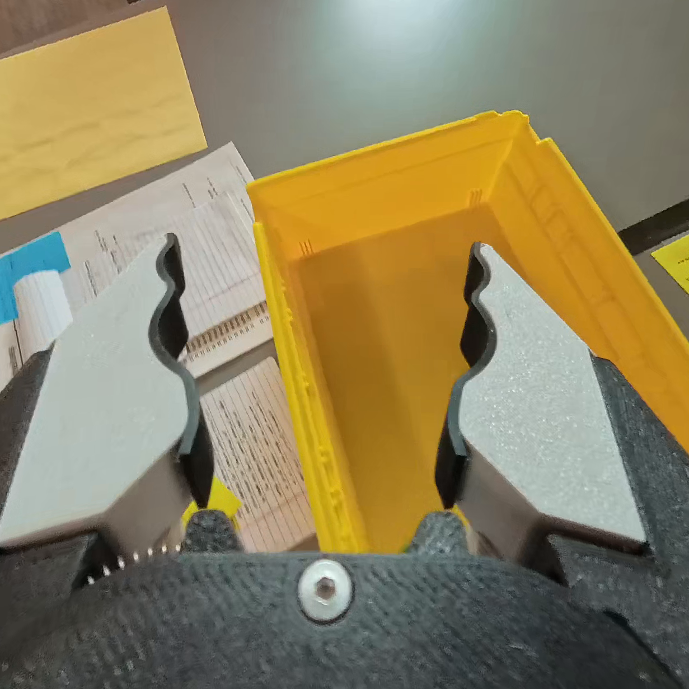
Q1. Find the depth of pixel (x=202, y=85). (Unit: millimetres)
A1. approx. 480 millimetres

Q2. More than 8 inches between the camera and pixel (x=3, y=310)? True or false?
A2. true

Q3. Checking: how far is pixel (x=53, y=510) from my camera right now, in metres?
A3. approx. 0.064 metres

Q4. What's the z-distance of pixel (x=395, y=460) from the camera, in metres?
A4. approx. 0.343 metres

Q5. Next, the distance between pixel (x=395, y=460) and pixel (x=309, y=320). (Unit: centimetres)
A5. approx. 12.8 centimetres

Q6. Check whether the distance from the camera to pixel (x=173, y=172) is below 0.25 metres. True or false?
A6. false

